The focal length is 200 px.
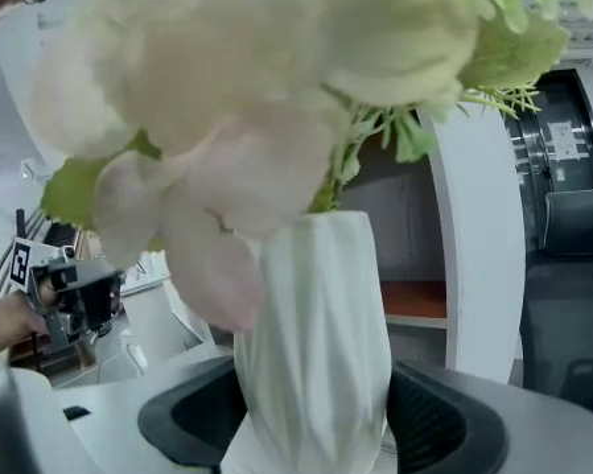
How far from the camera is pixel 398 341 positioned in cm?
32.1

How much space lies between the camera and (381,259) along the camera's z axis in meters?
0.33

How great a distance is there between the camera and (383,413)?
0.192 feet

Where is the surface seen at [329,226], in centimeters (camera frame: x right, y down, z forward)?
(1.1, -0.4, 6.8)

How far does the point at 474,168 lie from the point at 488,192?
38mm

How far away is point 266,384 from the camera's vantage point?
0.202 ft

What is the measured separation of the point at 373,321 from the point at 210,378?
0.206ft

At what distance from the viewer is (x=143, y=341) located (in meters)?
0.96

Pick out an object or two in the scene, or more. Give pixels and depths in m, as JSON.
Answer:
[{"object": "white vase", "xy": [314, 330], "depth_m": 0.060}]

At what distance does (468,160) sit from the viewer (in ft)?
0.71

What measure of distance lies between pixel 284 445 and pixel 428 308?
20.8 centimetres

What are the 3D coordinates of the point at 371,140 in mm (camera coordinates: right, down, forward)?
(122, -165, 311)

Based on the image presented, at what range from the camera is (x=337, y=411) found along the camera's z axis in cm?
5.5

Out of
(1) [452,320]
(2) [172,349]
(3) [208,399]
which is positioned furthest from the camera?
(2) [172,349]

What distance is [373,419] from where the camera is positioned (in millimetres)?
56

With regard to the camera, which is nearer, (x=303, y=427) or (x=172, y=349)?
(x=303, y=427)

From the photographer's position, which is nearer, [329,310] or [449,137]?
[329,310]

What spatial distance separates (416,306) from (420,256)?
0.11m
